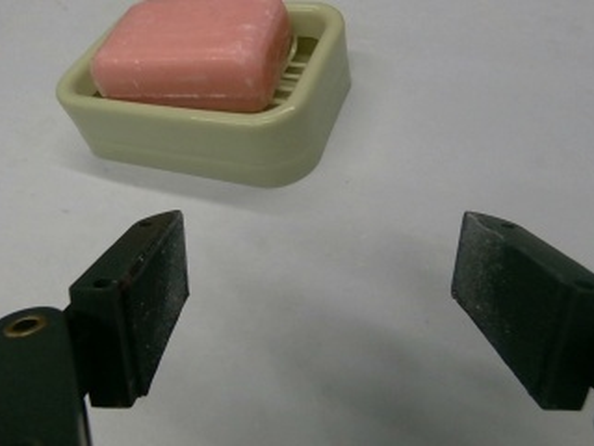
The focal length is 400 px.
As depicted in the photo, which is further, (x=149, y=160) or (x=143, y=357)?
(x=149, y=160)

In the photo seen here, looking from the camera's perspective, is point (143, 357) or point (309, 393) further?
point (309, 393)

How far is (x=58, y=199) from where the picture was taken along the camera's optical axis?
18.6cm

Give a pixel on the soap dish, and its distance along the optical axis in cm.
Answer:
(210, 140), 15.6 cm

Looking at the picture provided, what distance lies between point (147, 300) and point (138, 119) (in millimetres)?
108

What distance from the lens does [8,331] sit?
0.06 m

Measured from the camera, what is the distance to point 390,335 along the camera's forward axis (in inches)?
5.00

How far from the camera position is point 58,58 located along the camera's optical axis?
26.1 cm

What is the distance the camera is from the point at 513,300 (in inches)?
3.20

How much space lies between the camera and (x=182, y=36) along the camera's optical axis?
0.527ft

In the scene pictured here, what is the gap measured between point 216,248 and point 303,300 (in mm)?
41

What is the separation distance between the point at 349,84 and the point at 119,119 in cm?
10.6

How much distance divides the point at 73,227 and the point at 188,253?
0.06m

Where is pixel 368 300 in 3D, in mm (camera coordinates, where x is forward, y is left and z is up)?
(135, -24, -26)

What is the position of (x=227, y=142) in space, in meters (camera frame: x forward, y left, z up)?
(0.154, 0.027, 0.031)

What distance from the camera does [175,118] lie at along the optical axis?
0.15 m

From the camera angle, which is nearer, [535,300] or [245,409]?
[535,300]

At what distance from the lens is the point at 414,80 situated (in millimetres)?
192
